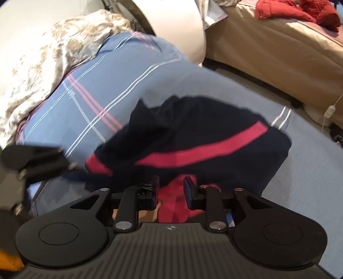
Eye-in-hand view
> Tell me the distance from the viewpoint to the blue striped bed at (107, 86). Round it. Say it as you would aloud.
sixteen inches
> If I'm looking through this camera, how far away is the spot at (138, 59)? Round it. Say it as you would aloud.
seventeen inches
> Which is the closer of the two, the spot at (89, 100) or the spot at (136, 189)?
the spot at (136, 189)
